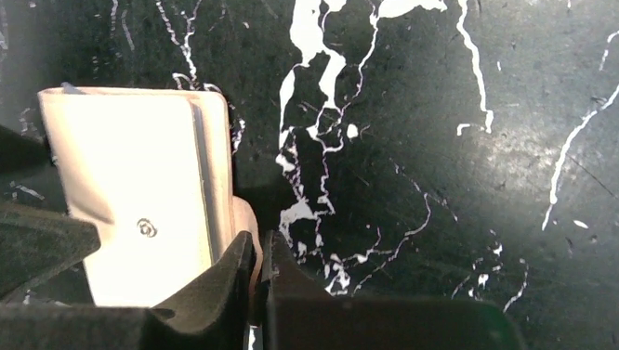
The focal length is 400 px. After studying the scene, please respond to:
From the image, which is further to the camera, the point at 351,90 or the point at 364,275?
the point at 364,275

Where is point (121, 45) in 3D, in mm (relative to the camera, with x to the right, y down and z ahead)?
(-73, -50, 152)

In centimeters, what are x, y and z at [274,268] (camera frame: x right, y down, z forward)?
(-0.9, 2.4, 10.0)

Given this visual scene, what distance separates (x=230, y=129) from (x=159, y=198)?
3.8 centimetres

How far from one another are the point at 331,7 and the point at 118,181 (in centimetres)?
9.8

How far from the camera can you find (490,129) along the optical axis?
0.433 ft

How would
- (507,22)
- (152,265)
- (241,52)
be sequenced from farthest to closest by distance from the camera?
1. (152,265)
2. (241,52)
3. (507,22)

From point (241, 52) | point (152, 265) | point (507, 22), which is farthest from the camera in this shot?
point (152, 265)

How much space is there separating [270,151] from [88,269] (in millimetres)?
101

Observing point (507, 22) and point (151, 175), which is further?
point (151, 175)

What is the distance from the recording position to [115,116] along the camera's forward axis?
5.42 inches

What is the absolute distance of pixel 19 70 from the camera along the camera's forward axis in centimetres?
16.7

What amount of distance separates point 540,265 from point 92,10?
0.19 metres

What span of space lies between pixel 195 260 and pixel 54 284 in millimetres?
119

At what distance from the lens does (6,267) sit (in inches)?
4.70

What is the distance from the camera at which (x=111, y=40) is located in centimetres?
15.2

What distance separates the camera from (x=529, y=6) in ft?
0.39

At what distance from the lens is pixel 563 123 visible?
127 millimetres

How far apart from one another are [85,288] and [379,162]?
0.575 ft

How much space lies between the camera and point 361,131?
14.2 cm

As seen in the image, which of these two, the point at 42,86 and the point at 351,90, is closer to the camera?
the point at 351,90

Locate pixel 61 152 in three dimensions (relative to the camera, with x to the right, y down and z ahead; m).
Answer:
(-0.099, -0.009, 0.154)

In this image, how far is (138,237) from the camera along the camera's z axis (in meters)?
0.16
